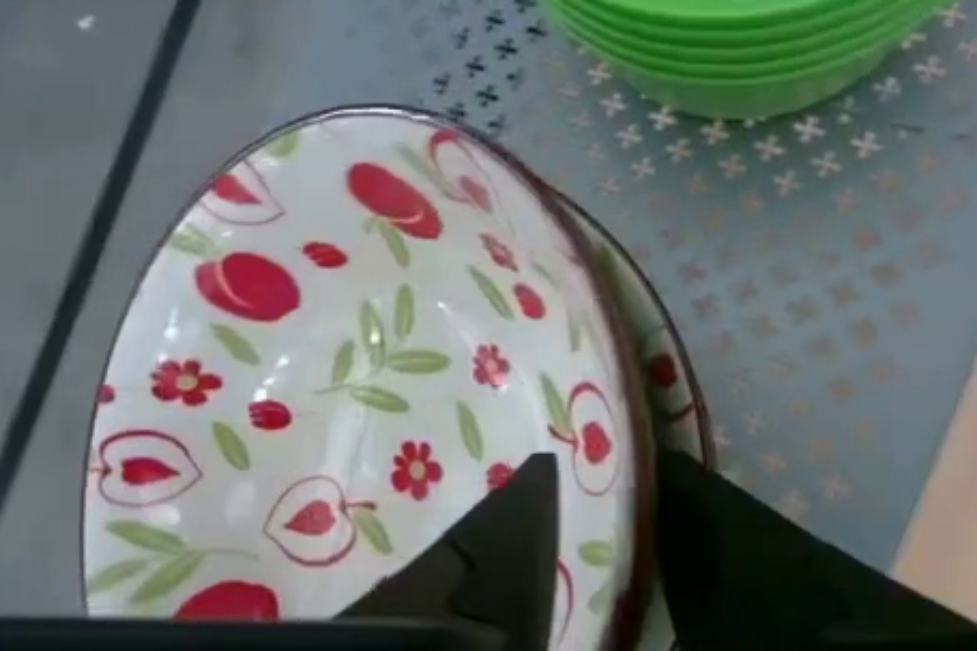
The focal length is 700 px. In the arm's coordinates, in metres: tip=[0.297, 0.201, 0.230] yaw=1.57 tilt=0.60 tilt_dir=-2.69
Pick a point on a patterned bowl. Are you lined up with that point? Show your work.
Patterned bowl: pixel (336, 435)
Spot straight below the gripper: (673, 493)
Offset right in the picture ≈ -0.068 m
Offset up in the picture ≈ 0.012 m
Picture right, in the arm's axes = (cos(yaw), sin(yaw)) = (cos(1.57), sin(1.57)) = (0.001, 1.000)
Picture up, in the arm's axes = (-sin(yaw), cos(yaw)) = (-1.000, 0.001)
Move = offset right × picture right + offset up × picture up = -0.068 × (0.001, 1.000) + 0.012 × (-1.000, 0.001) = (-0.012, -0.068) m
Goal = tip + move = (0.297, 0.201) + (-0.012, -0.068) = (0.285, 0.133) m
Length of the move = √((-0.012)² + (-0.068)²) = 0.069 m
Lined up (within 0.02 m)? 0.069 ≥ 0.02, so no
